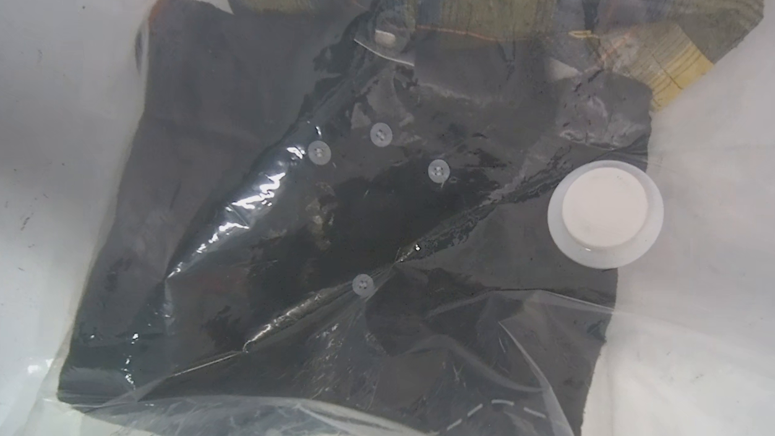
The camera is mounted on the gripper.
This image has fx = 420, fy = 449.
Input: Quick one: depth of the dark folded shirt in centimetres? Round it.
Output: I'd estimate 21 cm.
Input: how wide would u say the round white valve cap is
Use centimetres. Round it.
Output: It's about 6 cm across.
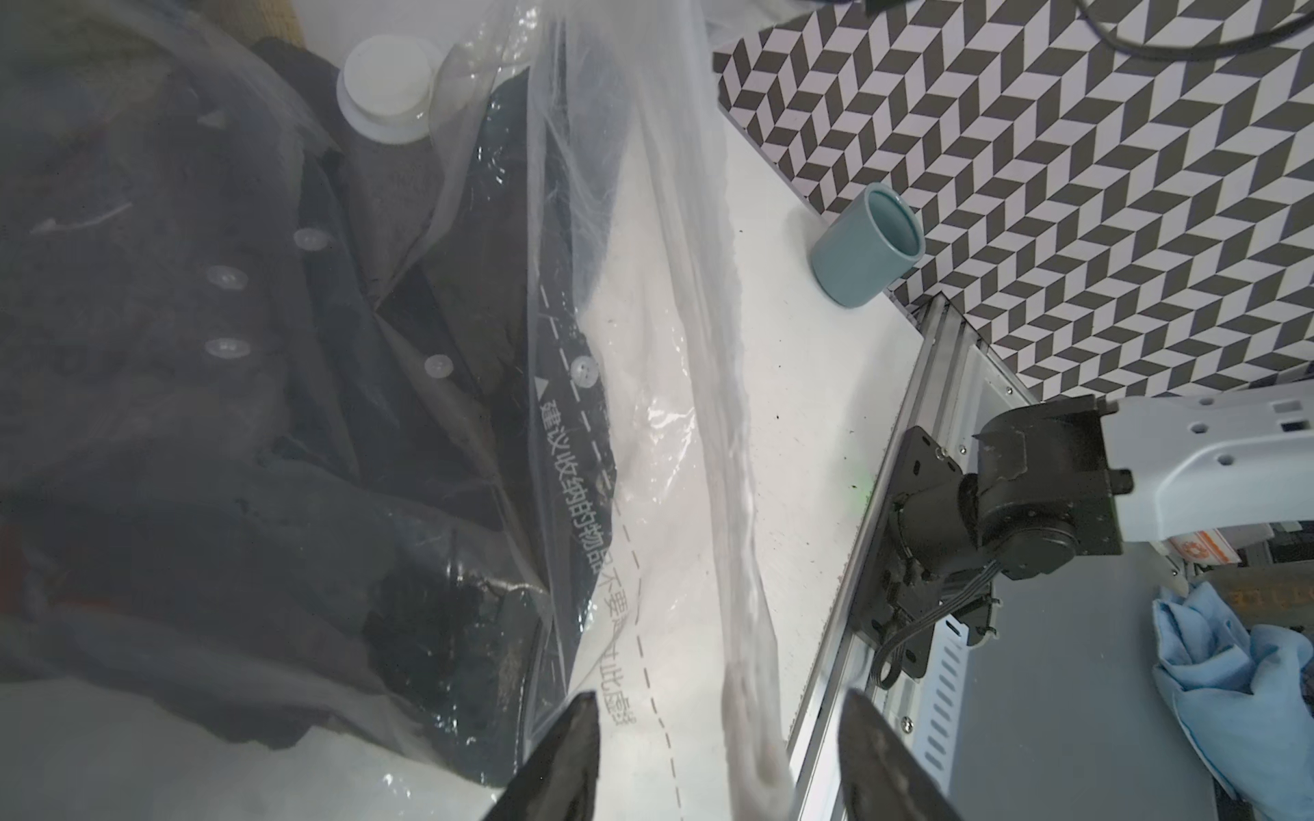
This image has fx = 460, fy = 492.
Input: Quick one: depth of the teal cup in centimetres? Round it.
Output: I'd estimate 39 cm.
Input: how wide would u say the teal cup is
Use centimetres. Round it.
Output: It's about 7 cm across.
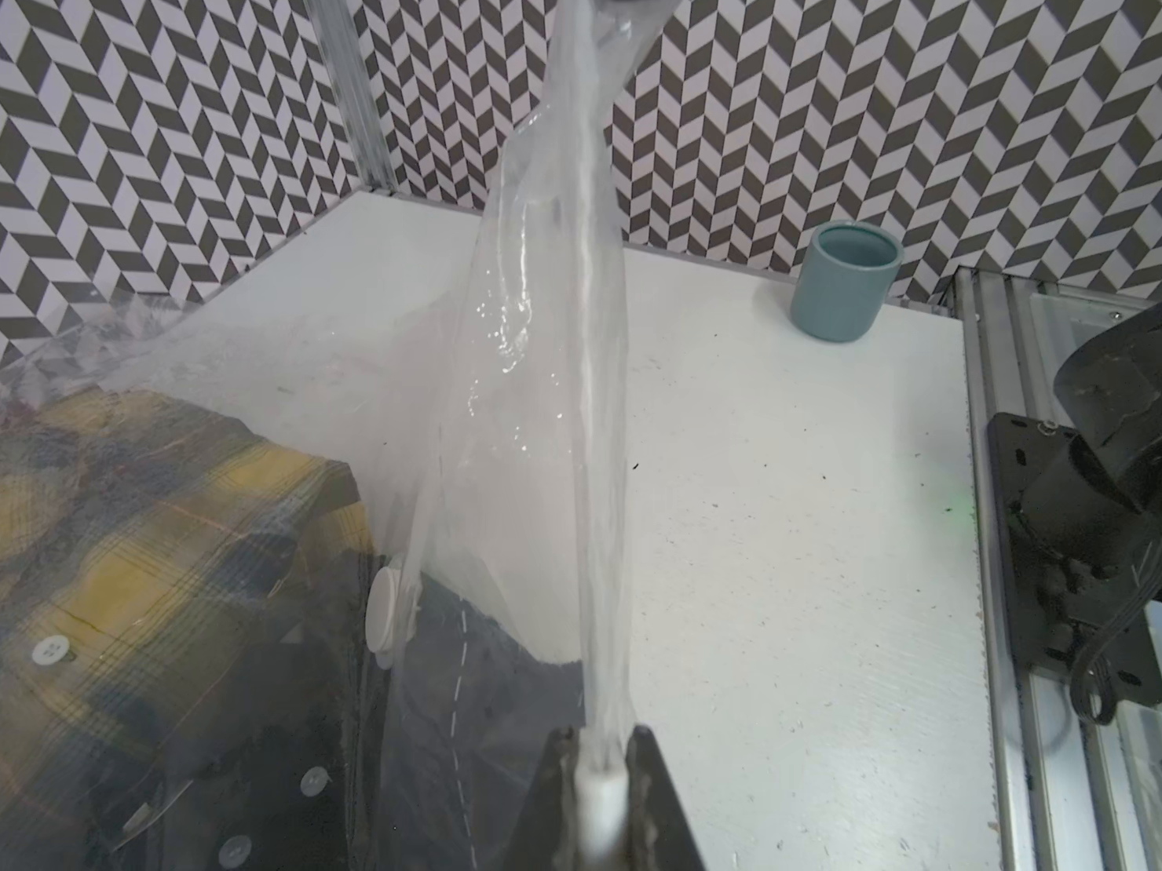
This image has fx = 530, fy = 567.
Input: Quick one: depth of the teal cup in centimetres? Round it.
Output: I'd estimate 43 cm.
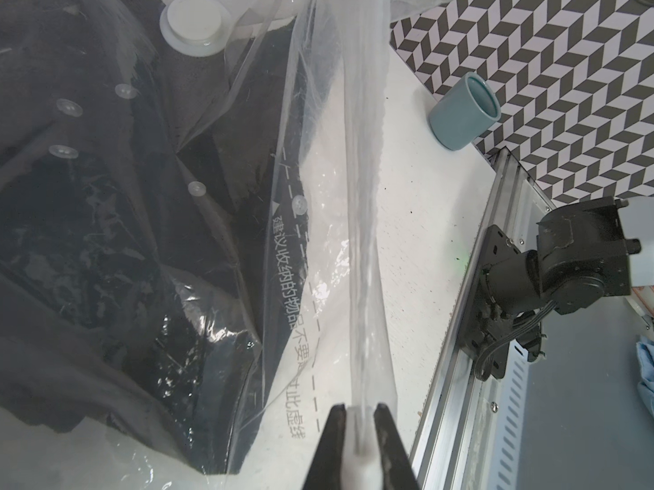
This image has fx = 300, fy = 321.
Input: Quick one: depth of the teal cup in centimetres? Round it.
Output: I'd estimate 41 cm.
